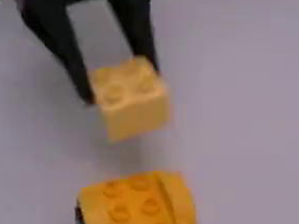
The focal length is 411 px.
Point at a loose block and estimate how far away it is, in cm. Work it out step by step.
Position in the image: (134, 103)
Edge pixels: (99, 108), (166, 86)
Size in pixels = √((166 − 99)² + (108 − 86)²) = 71 px
Real size ≈ 3.4 cm
Distance from the camera = focal length × real size / size in pixels = 411 × 3.4 / 71 = 19.7 cm
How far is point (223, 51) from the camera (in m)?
0.346
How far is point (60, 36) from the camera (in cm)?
19.8
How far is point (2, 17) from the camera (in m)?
0.365
